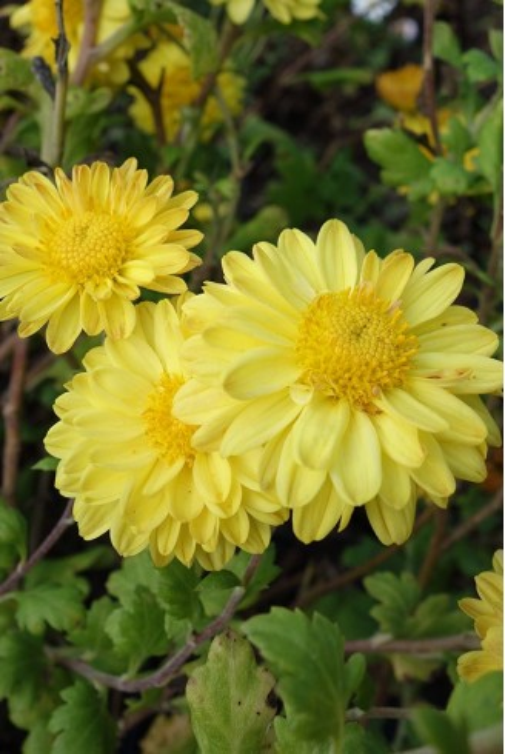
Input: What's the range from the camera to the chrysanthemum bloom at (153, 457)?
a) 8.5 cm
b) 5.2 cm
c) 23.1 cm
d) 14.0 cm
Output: c
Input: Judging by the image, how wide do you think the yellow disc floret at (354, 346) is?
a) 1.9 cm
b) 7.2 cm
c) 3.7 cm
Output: a
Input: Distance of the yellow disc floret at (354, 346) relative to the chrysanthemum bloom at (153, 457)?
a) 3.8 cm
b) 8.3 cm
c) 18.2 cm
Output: a
